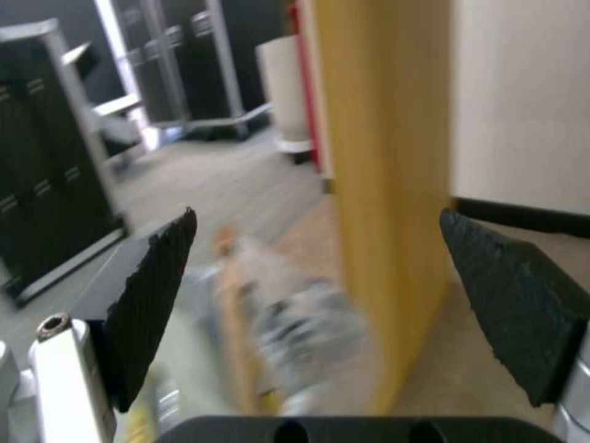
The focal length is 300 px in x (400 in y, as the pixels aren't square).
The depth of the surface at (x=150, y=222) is 1483mm.
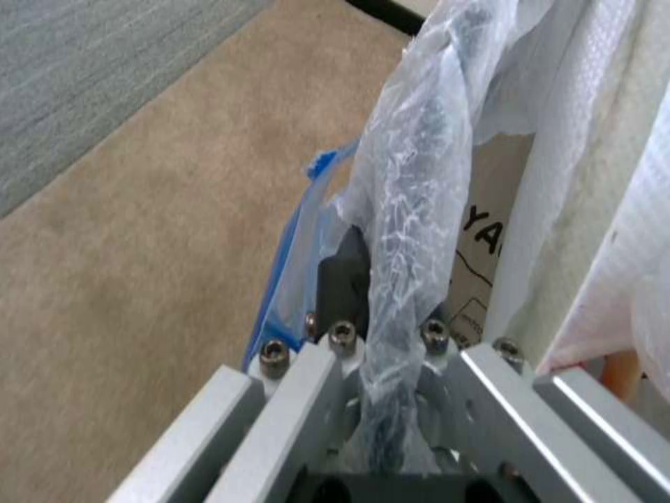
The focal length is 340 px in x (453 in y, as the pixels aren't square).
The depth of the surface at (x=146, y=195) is 503mm.
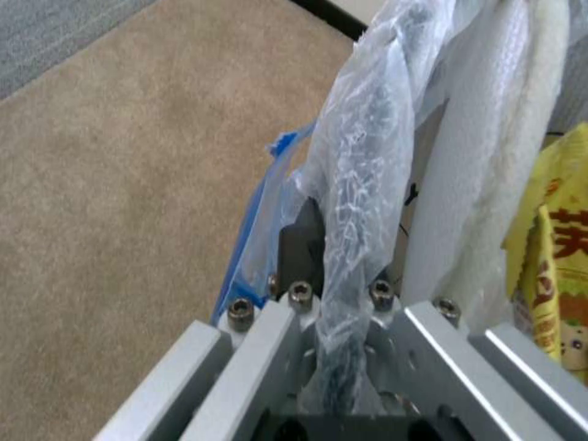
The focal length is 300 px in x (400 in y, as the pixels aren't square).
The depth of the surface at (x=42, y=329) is 348mm.
